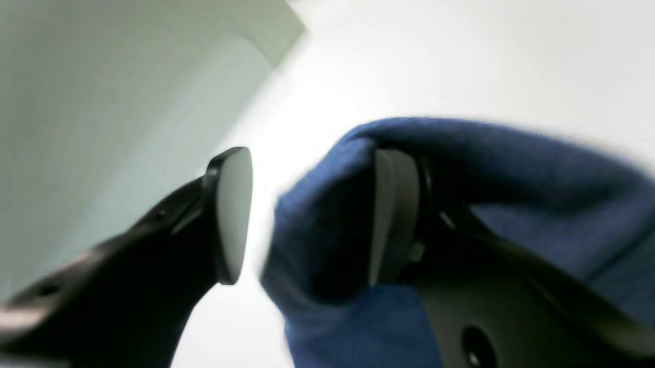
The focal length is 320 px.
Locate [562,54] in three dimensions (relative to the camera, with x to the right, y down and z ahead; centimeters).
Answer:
(18.0, -9.9, 25.0)

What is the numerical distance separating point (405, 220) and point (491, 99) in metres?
0.23

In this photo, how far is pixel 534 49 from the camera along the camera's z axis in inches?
10.62

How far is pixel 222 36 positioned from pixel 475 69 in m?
0.37

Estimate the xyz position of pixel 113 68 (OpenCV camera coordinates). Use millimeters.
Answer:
(-281, -151, 412)

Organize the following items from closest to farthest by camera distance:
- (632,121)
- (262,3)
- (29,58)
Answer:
(632,121) → (29,58) → (262,3)

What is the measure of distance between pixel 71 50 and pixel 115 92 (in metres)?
0.06

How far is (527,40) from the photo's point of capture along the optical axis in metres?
0.28

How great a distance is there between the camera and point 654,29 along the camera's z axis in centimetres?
21.4

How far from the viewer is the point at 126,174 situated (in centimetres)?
45.0

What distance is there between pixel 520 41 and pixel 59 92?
51.0 cm

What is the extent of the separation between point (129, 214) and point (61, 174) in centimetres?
9.8

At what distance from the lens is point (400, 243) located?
0.08 m

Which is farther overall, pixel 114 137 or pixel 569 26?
pixel 114 137

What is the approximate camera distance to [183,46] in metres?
0.46

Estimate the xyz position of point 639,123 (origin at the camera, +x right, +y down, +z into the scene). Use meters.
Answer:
(0.181, -0.035, 0.189)

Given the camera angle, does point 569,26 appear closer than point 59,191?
Yes

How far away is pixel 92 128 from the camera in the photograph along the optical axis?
41.5cm

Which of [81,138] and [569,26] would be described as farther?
[81,138]

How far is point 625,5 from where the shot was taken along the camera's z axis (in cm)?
23.8

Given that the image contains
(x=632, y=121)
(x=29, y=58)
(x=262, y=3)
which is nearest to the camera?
(x=632, y=121)

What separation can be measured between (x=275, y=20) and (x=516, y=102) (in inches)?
16.28

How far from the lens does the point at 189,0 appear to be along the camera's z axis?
446mm
